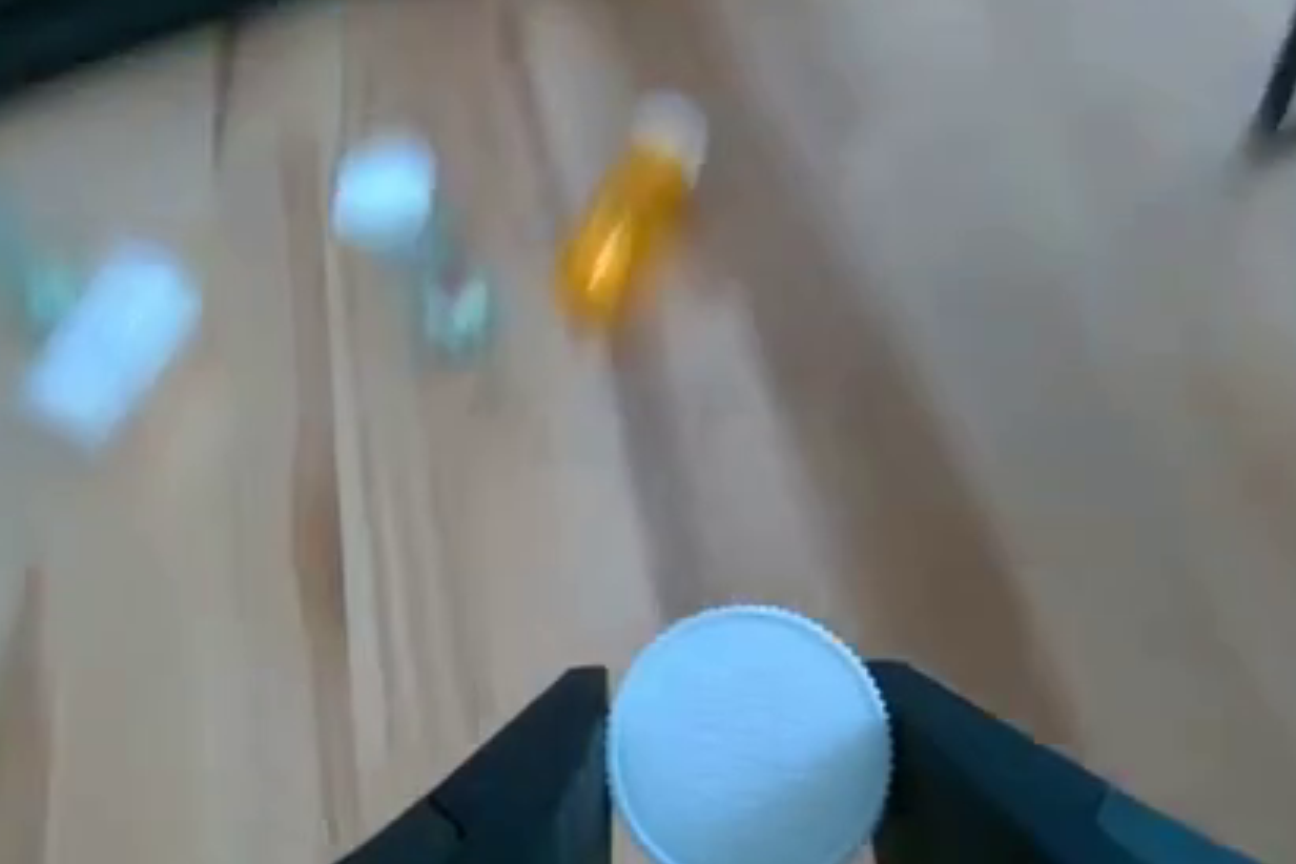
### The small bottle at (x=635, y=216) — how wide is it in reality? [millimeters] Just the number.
27

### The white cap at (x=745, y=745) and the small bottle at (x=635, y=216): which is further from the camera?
small bottle

